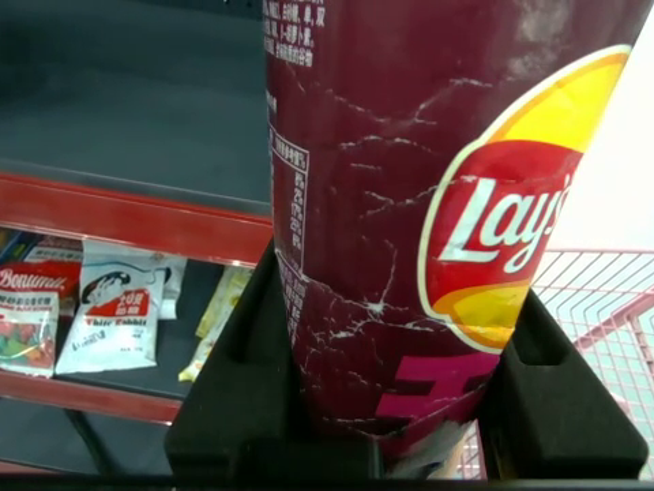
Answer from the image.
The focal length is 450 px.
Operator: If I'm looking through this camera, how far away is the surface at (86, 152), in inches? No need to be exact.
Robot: Around 13 in
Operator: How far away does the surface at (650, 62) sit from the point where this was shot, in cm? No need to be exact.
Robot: Around 265 cm
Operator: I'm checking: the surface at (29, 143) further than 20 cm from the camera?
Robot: Yep
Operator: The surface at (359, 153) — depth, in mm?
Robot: Around 56 mm
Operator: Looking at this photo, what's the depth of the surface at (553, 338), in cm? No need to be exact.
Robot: Around 9 cm
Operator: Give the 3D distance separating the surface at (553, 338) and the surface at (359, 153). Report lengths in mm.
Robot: Around 59 mm
